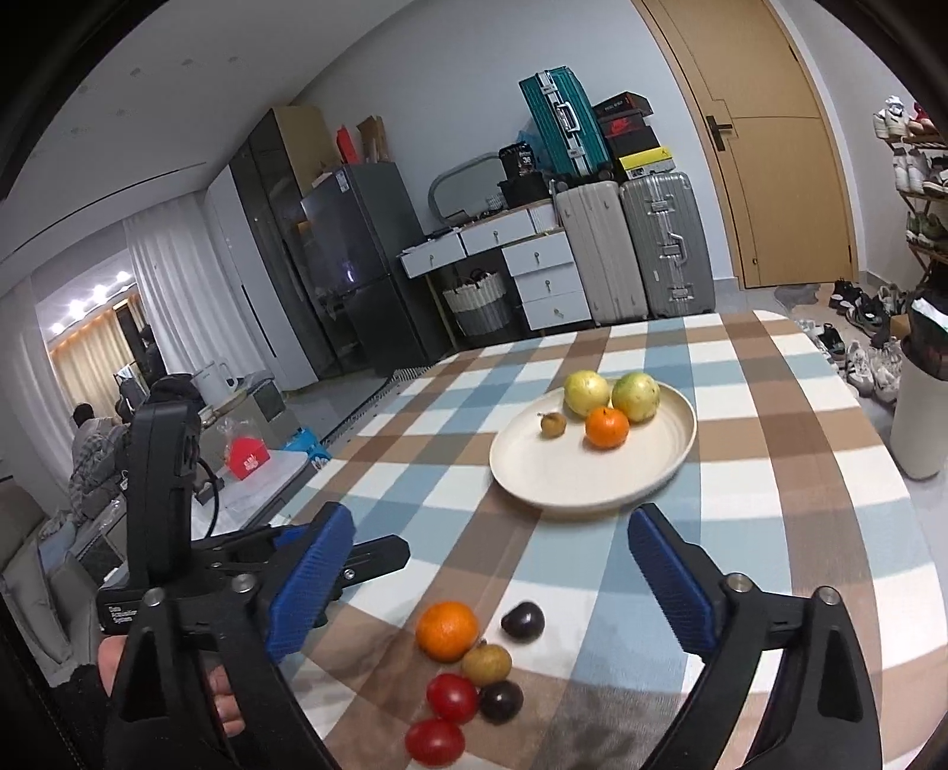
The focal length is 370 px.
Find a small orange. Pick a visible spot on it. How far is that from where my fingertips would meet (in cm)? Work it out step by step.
Where the fingertips would meet: at (494, 510), depth ≈ 12.9 cm
Small orange: at (607, 426), depth ≈ 32.0 cm
Forward = object depth − fingertip depth = 32.0 − 12.9 = 19.1 cm
Right of the fingertips ≈ 10.4 cm
Down from the fingertips ≈ -2.2 cm
Total distance = √(forward² + right² + down²) = √(19.1² + 10.4² + (-2.2)²) = 21.9 cm
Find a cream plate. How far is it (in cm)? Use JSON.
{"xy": [561, 474], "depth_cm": 32.7}
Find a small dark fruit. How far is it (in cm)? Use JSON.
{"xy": [525, 621], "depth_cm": 19.1}
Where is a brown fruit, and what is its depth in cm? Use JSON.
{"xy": [489, 664], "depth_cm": 16.7}
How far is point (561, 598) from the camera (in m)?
0.218
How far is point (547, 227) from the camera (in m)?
1.664
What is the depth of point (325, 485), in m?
0.469
